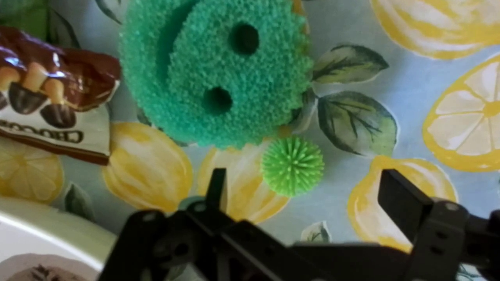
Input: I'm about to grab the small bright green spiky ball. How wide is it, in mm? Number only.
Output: 38
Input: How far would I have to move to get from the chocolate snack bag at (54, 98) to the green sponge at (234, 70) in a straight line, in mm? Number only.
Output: 117
